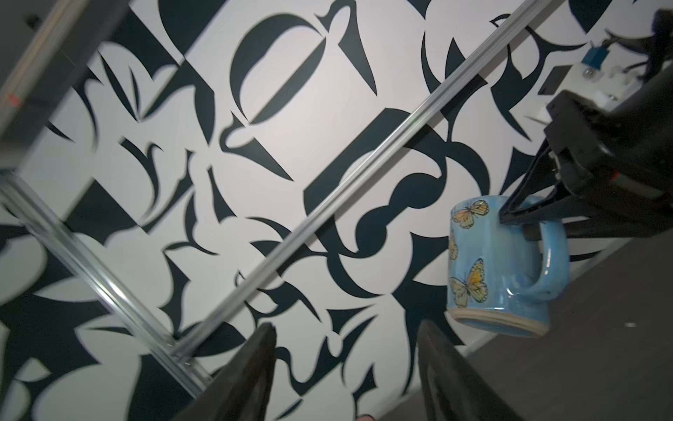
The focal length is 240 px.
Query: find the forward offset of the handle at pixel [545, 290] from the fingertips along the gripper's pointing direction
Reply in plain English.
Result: It's 0.07 m.
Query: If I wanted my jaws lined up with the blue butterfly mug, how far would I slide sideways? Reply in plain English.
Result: 0.14 m to the right.
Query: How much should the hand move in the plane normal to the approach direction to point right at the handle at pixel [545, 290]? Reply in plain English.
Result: Shift 0.15 m to the right and 0.05 m down.
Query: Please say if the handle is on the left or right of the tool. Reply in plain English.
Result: Right, as far as I can tell.
